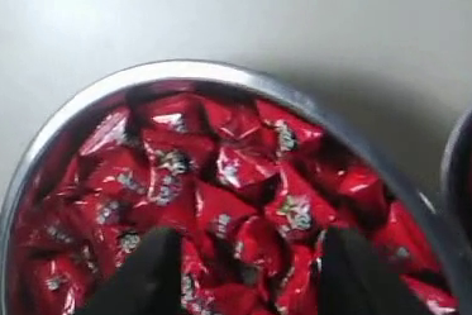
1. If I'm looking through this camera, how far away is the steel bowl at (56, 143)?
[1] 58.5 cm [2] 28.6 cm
2
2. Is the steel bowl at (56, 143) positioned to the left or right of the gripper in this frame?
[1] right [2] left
2
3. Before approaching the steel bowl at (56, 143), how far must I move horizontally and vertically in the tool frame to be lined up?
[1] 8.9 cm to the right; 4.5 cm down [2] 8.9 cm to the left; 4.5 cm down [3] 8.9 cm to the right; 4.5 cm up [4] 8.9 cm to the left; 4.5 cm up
2
